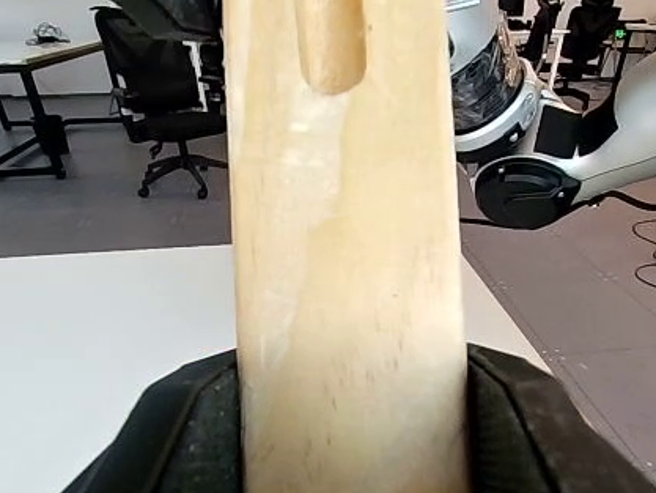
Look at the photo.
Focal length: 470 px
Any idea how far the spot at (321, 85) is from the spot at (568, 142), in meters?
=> It comes to 0.296 meters.
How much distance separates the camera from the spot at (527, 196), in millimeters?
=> The depth is 343 millimeters.
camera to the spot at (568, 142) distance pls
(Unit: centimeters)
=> Estimated at 33.2 centimeters.
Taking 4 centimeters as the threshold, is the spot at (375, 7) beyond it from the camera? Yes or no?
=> yes
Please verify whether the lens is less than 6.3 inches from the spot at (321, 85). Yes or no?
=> yes
